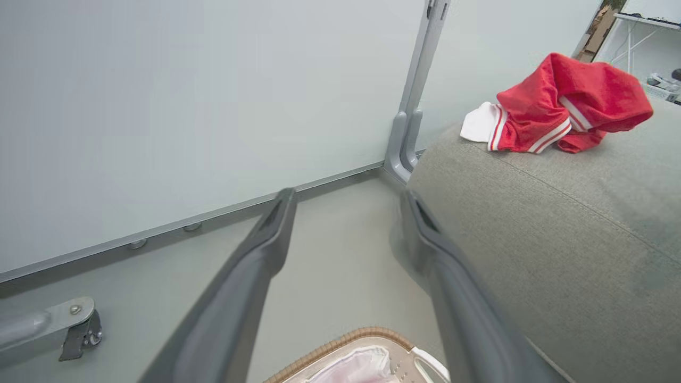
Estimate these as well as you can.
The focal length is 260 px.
the surface at x=368, y=53 minus the surface at x=133, y=19 depth - 9.5 inches
distance between the surface at x=598, y=178 and the surface at x=368, y=53 - 17.9 inches
camera-to-surface at x=570, y=71 distance - 13.3 inches
sensor-to-surface at x=598, y=178 distance - 13.1 inches
lens-to-surface at x=426, y=92 distance - 29.6 inches
greater camera distance (the surface at x=127, y=66, the surface at x=223, y=287) - The surface at x=127, y=66
